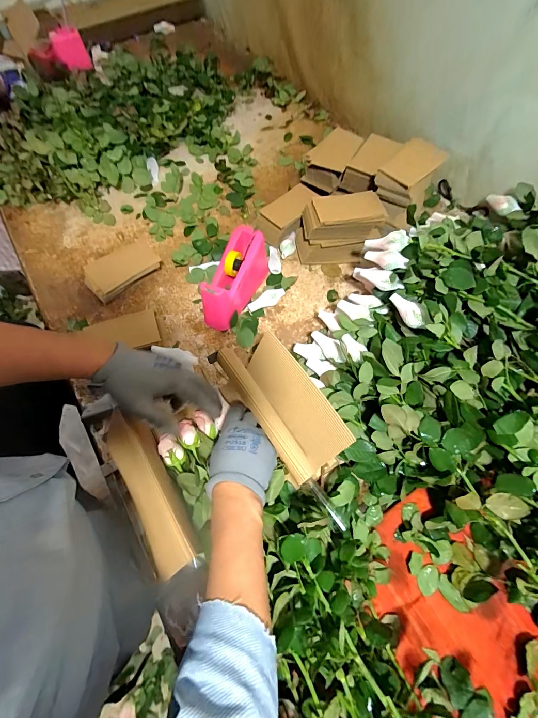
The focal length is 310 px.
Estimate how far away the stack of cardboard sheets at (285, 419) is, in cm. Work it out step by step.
Edges: (231, 349), (315, 479)
True size ≈ 22.2 cm
Apparent size = sqrt((315 - 231)^2 + (479 - 349)^2) = 155 px
Distance from the camera = focal length * true size / apparent size = 310 * 22.2 / 155 = 44.4 cm
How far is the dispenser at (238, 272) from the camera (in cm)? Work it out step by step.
Edges: (262, 232), (205, 323)
True size ≈ 22.6 cm
Apparent size = sqrt((262 - 205)^2 + (323 - 232)^2) = 107 px
Distance from the camera = focal length * true size / apparent size = 310 * 22.6 / 107 = 65.5 cm
